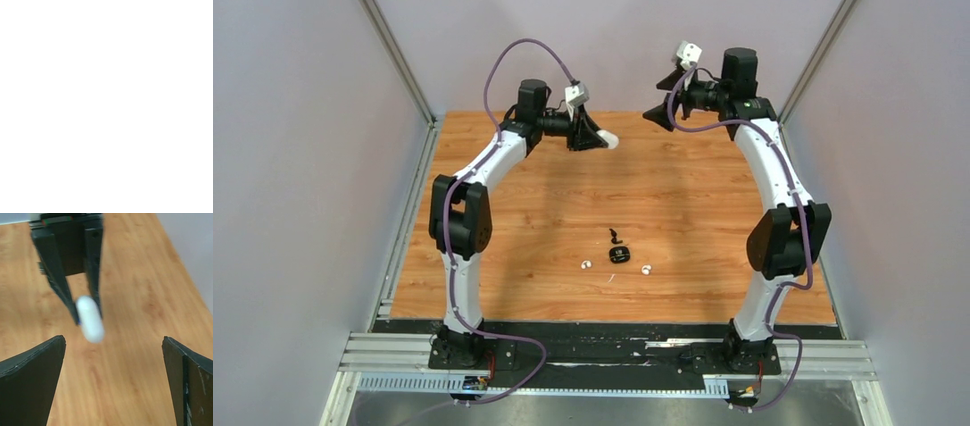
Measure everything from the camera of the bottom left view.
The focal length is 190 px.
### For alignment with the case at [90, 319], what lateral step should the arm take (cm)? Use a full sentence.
The left-right offset of the case at [90, 319] with respect to the end effector is 3.2 cm to the left.

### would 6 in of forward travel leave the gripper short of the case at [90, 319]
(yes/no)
no

